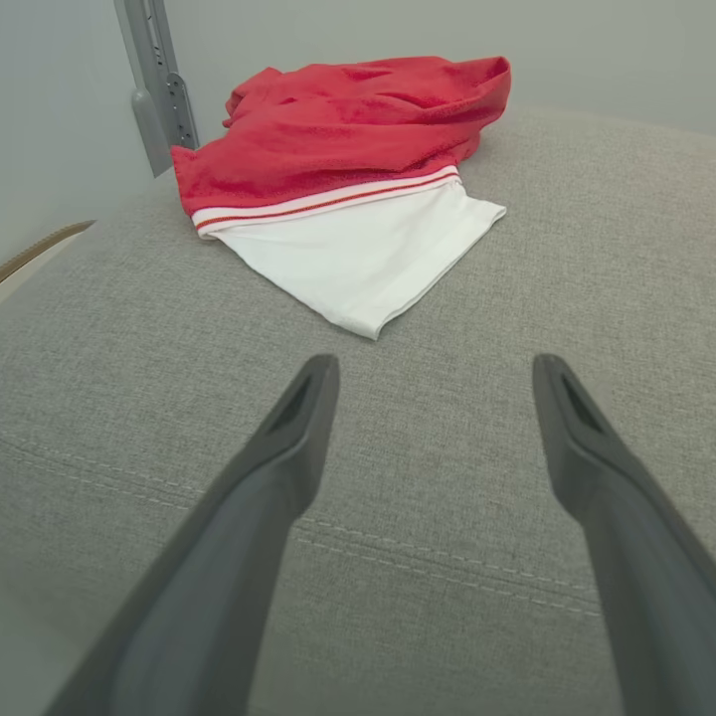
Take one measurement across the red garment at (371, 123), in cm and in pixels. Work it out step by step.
Physical size ≈ 22.4 cm
Opposite edges: (173, 162), (508, 97)
Size in the image = √((508 - 173)² + (162 - 97)²) = 341 px
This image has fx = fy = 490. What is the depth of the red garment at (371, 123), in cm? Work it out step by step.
Distance from the camera = focal length · physical size / size in the image = 490 · 22.4 / 341 = 32.2 cm
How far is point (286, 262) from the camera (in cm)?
26.1
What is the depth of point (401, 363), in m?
0.23
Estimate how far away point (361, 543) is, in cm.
19.3
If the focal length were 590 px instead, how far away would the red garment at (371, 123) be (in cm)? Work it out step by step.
Distance from the camera = focal length · physical size / size in the image = 590 · 22.4 / 341 = 38.8 cm
